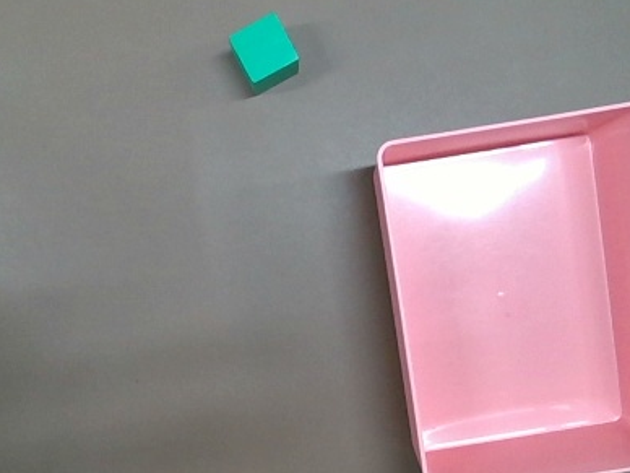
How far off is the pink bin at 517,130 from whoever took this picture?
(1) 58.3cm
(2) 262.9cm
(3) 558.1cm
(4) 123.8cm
1
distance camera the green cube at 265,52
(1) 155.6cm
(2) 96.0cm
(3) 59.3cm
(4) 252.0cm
3
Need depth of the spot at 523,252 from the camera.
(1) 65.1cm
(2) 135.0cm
1
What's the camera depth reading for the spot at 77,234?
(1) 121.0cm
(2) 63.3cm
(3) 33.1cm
2
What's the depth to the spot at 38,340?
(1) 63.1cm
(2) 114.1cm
1
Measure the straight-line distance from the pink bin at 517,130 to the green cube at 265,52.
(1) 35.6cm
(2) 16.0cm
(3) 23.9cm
3
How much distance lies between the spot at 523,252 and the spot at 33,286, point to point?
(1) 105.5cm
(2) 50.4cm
2
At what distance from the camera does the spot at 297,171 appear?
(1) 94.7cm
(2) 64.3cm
2
